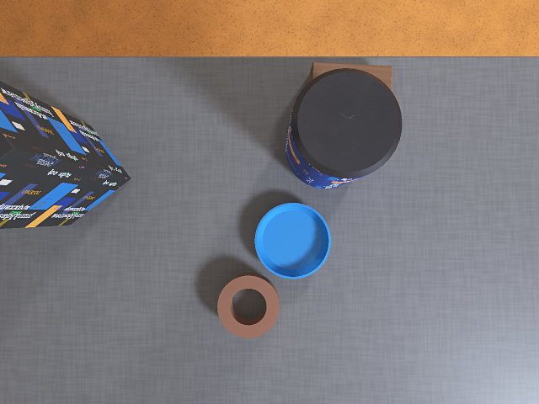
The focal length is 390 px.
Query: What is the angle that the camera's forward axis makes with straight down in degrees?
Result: 2
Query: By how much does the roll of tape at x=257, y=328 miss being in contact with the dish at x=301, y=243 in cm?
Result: 0.8
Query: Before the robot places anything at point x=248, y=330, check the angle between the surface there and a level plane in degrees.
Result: 0
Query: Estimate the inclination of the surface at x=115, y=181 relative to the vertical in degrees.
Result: 0
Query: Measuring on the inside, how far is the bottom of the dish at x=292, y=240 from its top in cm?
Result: 1.0
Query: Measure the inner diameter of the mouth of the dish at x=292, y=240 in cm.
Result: 6.4
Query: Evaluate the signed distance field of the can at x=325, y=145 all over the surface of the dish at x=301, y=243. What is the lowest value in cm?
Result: 1.9
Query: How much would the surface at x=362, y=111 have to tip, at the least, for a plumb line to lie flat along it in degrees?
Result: 90
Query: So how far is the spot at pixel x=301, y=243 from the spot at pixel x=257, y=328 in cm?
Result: 8.5
